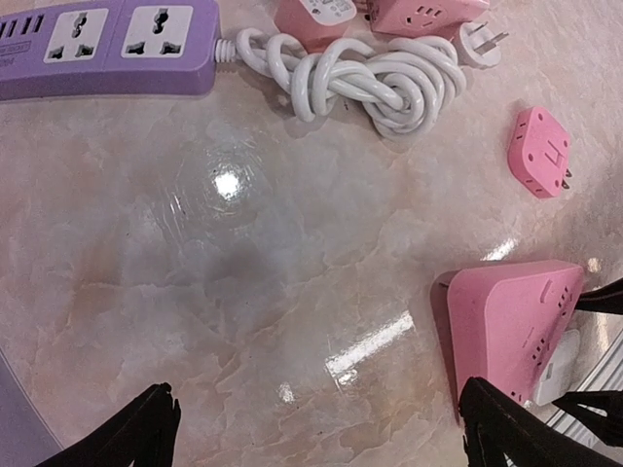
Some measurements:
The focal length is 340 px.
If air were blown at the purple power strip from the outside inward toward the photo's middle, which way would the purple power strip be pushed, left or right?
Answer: right
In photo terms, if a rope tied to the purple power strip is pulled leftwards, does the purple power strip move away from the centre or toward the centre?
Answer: away from the centre
